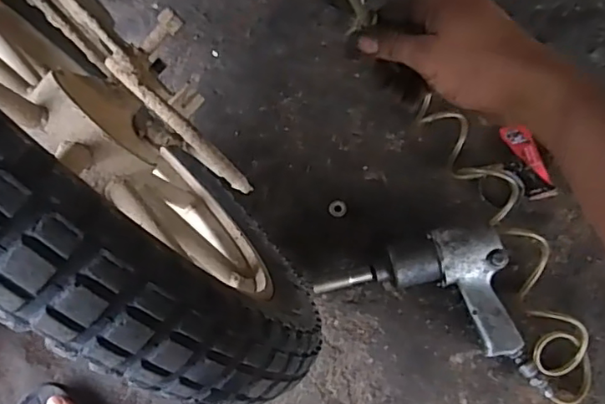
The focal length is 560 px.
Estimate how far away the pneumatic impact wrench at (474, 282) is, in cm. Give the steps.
Edges: (311, 286), (553, 393)
True span across the line of sight ≈ 33.8 cm
Span in the image = √((553 - 311)² + (393 - 286)²) = 265 px
Distance = focal length · true span / span in the image = 560 · 33.8 / 265 = 71.4 cm
